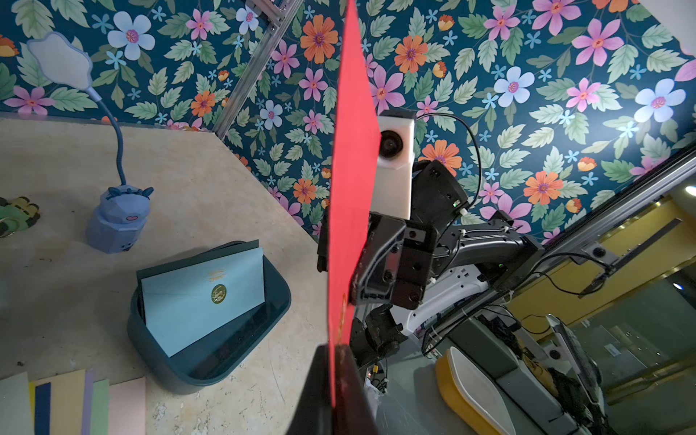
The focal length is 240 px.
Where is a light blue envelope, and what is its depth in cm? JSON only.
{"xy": [201, 295], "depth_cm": 37.6}
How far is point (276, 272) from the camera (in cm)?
50.5
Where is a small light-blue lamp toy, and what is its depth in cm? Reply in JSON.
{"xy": [119, 218], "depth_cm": 34.4}
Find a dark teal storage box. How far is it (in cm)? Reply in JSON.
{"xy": [206, 361], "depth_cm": 37.2}
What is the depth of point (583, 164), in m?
0.608
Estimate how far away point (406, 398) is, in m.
0.620
